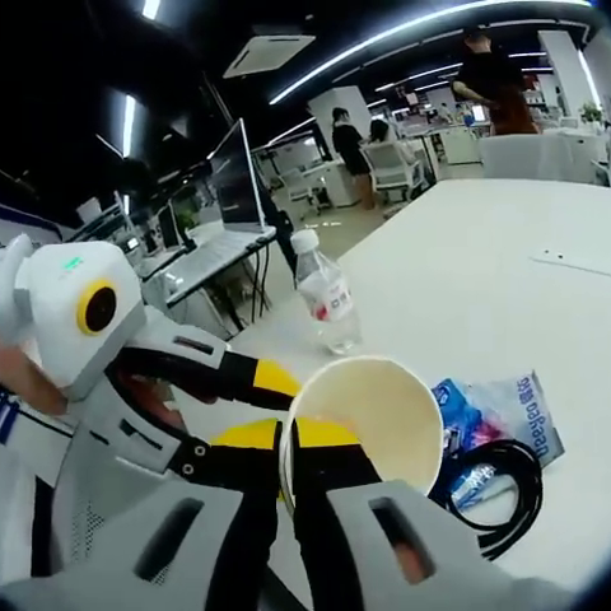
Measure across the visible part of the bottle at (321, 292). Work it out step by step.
Physical size ≈ 5.4 cm
Endpoints: (305, 300), (345, 282)
Size in pixels = √((345 − 305)² + (300 − 282)²) = 44 px
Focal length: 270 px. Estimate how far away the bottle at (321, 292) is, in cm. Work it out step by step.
Depth = focal length × physical size ÷ size in pixels = 270 × 5.4 ÷ 44 = 33.1 cm
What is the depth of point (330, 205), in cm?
438.5
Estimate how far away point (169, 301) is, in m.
0.486
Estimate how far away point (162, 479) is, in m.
0.098
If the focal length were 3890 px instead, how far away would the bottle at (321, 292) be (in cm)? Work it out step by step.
Depth = focal length × physical size ÷ size in pixels = 3890 × 5.4 ÷ 44 = 477.4 cm
